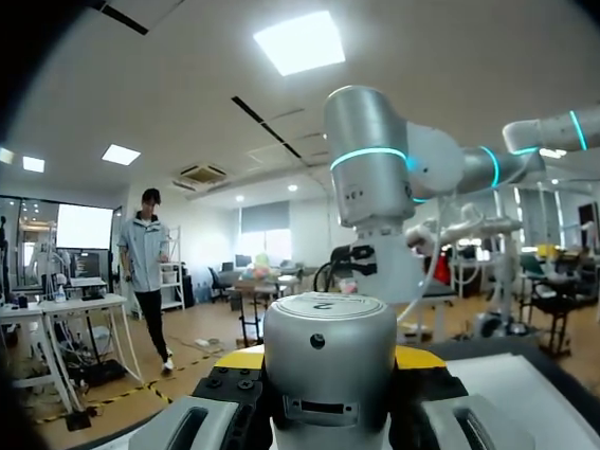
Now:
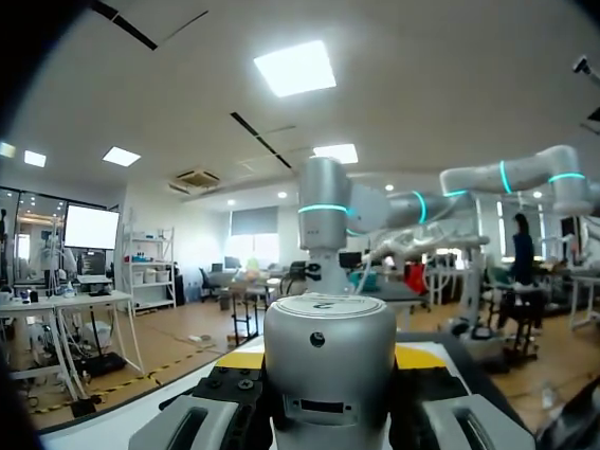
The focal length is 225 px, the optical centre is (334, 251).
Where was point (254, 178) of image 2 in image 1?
[262, 171]
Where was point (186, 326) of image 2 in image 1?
[195, 329]
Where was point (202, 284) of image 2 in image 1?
[212, 284]
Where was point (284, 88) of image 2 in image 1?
[288, 65]
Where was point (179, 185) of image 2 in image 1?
[184, 182]
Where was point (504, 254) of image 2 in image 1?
[524, 244]
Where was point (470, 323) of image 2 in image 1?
[502, 318]
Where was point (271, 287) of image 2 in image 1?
[282, 285]
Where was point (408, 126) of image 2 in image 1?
[425, 106]
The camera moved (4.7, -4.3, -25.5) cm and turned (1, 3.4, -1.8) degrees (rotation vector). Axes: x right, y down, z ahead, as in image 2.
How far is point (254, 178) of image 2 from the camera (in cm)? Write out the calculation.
Same point in image 1: (262, 171)
Lens distortion: too large to triangulate
Depth ≈ 400.6 cm
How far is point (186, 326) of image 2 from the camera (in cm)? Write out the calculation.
Same point in image 1: (195, 329)
Lens distortion: too large to triangulate
Depth ≈ 279.5 cm
